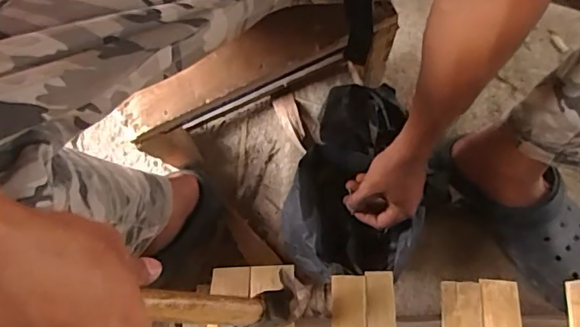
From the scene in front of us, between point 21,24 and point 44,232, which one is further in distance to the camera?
point 21,24

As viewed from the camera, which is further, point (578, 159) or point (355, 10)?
point (578, 159)

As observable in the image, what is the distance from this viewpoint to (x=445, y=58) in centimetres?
42.1

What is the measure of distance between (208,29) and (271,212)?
1.275 feet

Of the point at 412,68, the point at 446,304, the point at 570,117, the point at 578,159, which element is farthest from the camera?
the point at 412,68

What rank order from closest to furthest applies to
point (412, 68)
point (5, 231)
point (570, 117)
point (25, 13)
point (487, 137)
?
point (5, 231)
point (25, 13)
point (570, 117)
point (487, 137)
point (412, 68)

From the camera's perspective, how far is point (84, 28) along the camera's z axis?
329mm

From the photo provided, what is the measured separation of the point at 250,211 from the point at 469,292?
376 mm

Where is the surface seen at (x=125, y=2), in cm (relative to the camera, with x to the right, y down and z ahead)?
(-11.1, -10.9, 34.6)

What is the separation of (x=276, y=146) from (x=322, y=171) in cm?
11.9

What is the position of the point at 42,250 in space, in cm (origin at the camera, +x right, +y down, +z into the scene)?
(-11.1, 3.9, 22.9)

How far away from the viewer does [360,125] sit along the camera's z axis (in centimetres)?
67.6

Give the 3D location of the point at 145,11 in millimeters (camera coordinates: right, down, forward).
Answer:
(-98, -103, 349)

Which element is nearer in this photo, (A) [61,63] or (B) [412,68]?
(A) [61,63]

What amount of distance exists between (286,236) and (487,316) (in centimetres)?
28.7

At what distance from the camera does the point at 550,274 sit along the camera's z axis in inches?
23.85

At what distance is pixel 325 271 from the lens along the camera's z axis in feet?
1.973

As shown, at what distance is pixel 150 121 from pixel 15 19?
0.226 metres

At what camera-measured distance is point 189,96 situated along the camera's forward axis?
1.782ft

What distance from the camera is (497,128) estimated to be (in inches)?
23.78

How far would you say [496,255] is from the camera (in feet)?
2.181

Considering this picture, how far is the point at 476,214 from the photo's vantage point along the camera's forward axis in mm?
675

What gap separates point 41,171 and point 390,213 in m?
0.394
